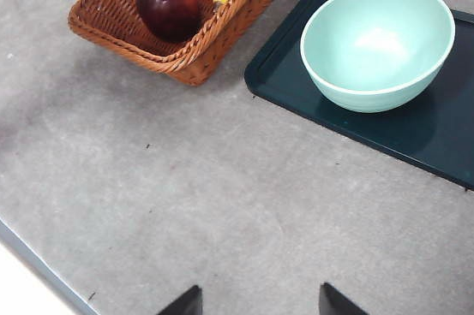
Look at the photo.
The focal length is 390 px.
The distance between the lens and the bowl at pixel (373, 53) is 37.3cm.
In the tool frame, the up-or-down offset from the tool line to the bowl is 7.3cm up.
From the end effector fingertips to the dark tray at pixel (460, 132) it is 27.3cm.
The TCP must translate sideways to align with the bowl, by 10.9cm right.
